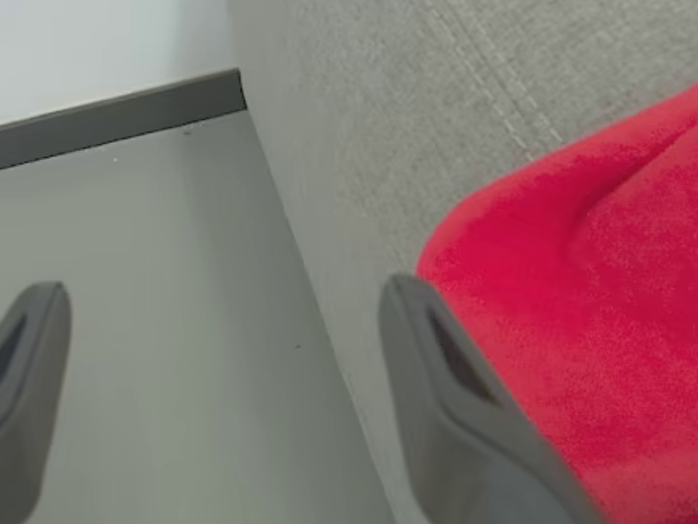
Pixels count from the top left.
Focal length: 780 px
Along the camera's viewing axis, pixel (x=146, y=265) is 0.581 m out.
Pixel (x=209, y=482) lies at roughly 0.482 m from the camera.
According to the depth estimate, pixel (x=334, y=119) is 0.298 m from the camera.
